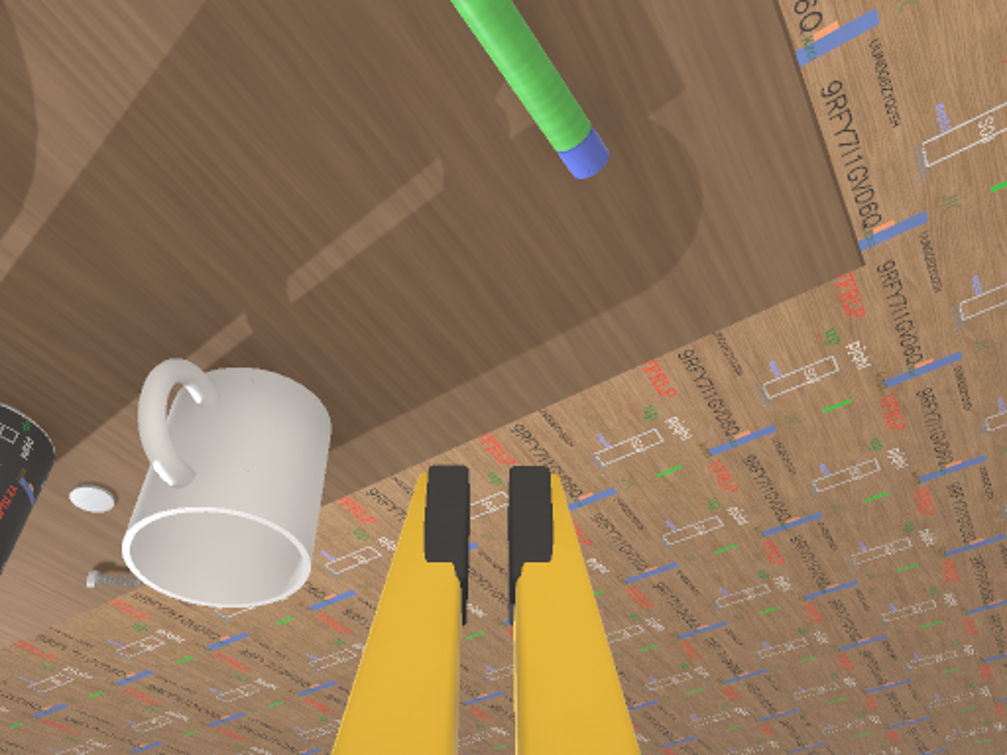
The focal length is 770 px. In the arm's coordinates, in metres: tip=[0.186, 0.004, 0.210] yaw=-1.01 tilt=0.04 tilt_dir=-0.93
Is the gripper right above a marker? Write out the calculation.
Marker: at (535, 83)
Spot straight below the gripper: (468, 33)
Error right in the picture ≈ 0.023 m
Error up in the picture ≈ -0.011 m
Picture right, in the arm's axes = (cos(yaw), sin(yaw)) = (cos(-1.01), sin(-1.01)) = (0.532, -0.847)
Picture up, in the arm's axes = (-sin(yaw), cos(yaw)) = (0.847, 0.532)
Move = error right × picture right + error up × picture up = 0.023 × (0.532, -0.847) + (-0.011) × (0.847, 0.532) = (0.003, -0.025) m
Target = tip + move = (0.186, 0.004) + (0.003, -0.025) = (0.189, -0.021) m
Length of the move = √(0.003² + (-0.025)²) = 0.025 m
Lined up (within 0.02 m)? 0.025 ≥ 0.02, so no
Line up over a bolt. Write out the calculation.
Bolt: at (117, 580)
Spot straight below the gripper: (468, 33)
Error right in the picture ≈ -0.216 m
Error up in the picture ≈ -0.319 m
Picture right, in the arm's axes = (cos(yaw), sin(yaw)) = (cos(-1.01), sin(-1.01)) = (0.532, -0.847)
Picture up, in the arm's axes = (-sin(yaw), cos(yaw)) = (0.847, 0.532)
Move = error right × picture right + error up × picture up = -0.216 × (0.532, -0.847) + (-0.319) × (0.847, 0.532) = (-0.385, 0.013) m
Target = tip + move = (0.186, 0.004) + (-0.385, 0.013) = (-0.199, 0.017) m
Length of the move = √((-0.385)² + 0.013²) = 0.385 m
Already lined up (within 0.02 m)? 0.385 ≥ 0.02, so no
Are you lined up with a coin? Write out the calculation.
Coin: at (91, 498)
Spot straight below the gripper: (468, 33)
Error right in the picture ≈ -0.206 m
Error up in the picture ≈ -0.243 m
Picture right, in the arm's axes = (cos(yaw), sin(yaw)) = (cos(-1.01), sin(-1.01)) = (0.532, -0.847)
Picture up, in the arm's axes = (-sin(yaw), cos(yaw)) = (0.847, 0.532)
Move = error right × picture right + error up × picture up = -0.206 × (0.532, -0.847) + (-0.243) × (0.847, 0.532) = (-0.315, 0.045) m
Target = tip + move = (0.186, 0.004) + (-0.315, 0.045) = (-0.129, 0.049) m
Length of the move = √((-0.315)² + 0.045²) = 0.318 m
Lined up (within 0.02 m)? 0.318 ≥ 0.02, so no
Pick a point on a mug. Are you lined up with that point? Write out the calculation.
Mug: at (235, 468)
Spot straight below the gripper: (468, 33)
Error right in the picture ≈ -0.098 m
Error up in the picture ≈ -0.152 m
Picture right, in the arm's axes = (cos(yaw), sin(yaw)) = (cos(-1.01), sin(-1.01)) = (0.532, -0.847)
Picture up, in the arm's axes = (-sin(yaw), cos(yaw)) = (0.847, 0.532)
Move = error right × picture right + error up × picture up = -0.098 × (0.532, -0.847) + (-0.152) × (0.847, 0.532) = (-0.181, 0.002) m
Target = tip + move = (0.186, 0.004) + (-0.181, 0.002) = (0.005, 0.006) m
Length of the move = √((-0.181)² + 0.002²) = 0.181 m
Lined up (within 0.02 m)? 0.181 ≥ 0.02, so no
